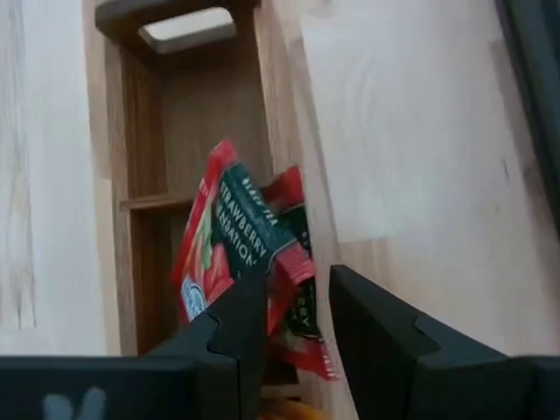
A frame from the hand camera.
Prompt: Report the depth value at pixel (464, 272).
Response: 177 mm

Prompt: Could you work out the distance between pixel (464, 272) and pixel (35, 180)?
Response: 241 mm

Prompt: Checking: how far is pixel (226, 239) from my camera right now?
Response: 127 mm

